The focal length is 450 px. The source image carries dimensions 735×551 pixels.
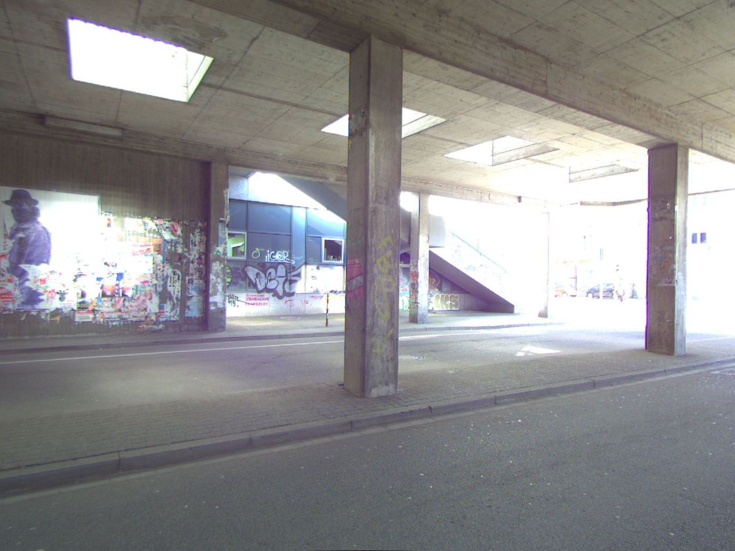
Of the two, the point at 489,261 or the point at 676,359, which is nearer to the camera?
the point at 676,359

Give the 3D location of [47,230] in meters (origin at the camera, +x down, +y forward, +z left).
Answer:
(-1.00, 10.46, 7.43)

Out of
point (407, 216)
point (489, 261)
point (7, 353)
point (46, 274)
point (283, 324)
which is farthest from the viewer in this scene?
point (489, 261)

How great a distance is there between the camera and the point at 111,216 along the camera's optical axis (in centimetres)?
1113

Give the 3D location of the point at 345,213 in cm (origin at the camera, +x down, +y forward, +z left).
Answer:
(-72, 554, 27)

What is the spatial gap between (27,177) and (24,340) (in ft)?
11.7

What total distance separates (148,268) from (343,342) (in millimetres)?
8166

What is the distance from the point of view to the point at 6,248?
10.1m

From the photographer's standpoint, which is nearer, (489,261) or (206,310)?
(206,310)

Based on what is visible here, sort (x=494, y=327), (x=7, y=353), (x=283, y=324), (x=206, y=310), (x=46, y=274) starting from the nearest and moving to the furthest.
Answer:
(x=7, y=353), (x=46, y=274), (x=206, y=310), (x=283, y=324), (x=494, y=327)

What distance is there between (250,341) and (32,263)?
5.21 metres

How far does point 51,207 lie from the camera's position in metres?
10.5

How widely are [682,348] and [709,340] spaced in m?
2.03

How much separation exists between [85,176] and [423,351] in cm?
894

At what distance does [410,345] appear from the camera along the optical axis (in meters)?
10.2

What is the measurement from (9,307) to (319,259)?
10037mm

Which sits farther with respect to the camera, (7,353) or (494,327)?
(494,327)

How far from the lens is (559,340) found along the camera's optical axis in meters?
11.1

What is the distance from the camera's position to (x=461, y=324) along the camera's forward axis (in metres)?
15.6

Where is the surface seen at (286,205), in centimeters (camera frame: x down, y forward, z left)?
(-256, 1724, 307)

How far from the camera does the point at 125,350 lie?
919 cm

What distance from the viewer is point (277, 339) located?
11.1 meters

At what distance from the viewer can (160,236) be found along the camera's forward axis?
11747 millimetres
